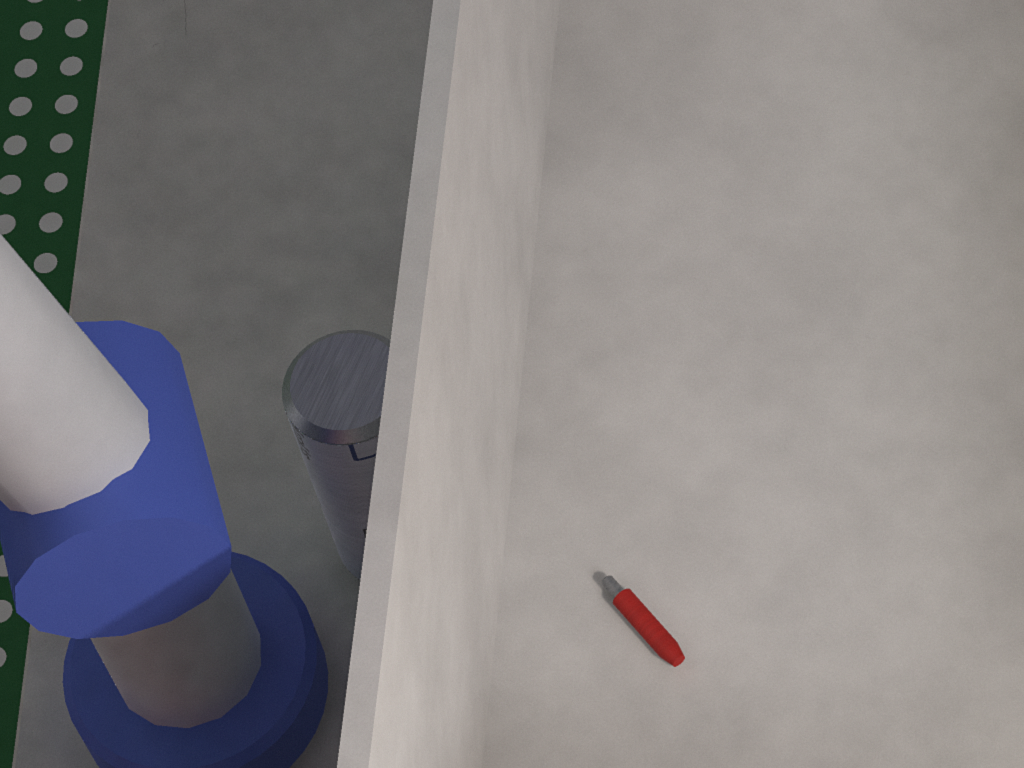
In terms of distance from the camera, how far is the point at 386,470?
1.176 meters

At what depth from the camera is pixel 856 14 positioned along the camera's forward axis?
1.521 metres

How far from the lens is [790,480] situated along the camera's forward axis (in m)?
1.399

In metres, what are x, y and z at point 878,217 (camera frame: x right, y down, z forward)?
(0.164, -0.075, 1.462)

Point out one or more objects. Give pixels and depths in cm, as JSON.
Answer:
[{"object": "plug", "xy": [644, 622], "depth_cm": 136.3}]

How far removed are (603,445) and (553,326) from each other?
66 mm

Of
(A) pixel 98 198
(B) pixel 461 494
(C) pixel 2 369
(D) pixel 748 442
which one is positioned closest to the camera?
(C) pixel 2 369

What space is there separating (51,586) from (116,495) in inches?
1.83

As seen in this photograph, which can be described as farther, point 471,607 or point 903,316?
point 903,316

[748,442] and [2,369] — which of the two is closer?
[2,369]

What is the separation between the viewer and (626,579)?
54.54 inches

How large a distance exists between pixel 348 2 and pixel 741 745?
0.438 meters

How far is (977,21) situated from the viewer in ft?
4.953

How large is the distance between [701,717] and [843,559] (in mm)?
93

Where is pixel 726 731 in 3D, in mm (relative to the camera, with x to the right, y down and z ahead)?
(88, 143, 1343)

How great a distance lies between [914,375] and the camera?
55.82 inches

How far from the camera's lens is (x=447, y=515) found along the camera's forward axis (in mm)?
1263

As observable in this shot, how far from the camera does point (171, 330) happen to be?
4.869 feet
